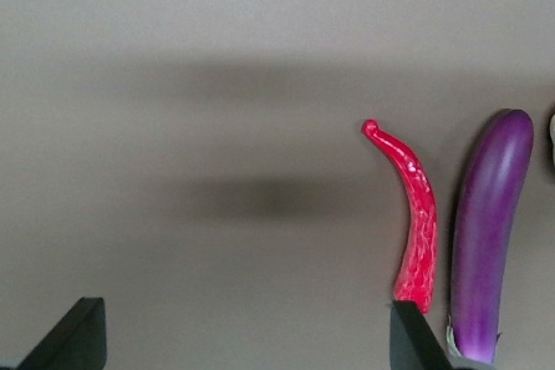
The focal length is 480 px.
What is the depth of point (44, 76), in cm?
32.6
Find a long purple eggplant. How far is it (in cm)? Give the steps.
Pixel: (498, 166)
Opposite edges: (455, 228), (509, 237)
Size in the image = sqrt((509 - 455)**2 + (237 - 228)**2) = 55 px
Real size ~ 3.7 cm
Depth = focal length * real size / size in the image = 480 * 3.7 / 55 = 32.3 cm
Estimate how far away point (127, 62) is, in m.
0.327
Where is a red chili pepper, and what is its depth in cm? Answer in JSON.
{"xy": [418, 265], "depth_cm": 36.1}
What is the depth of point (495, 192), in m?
0.337
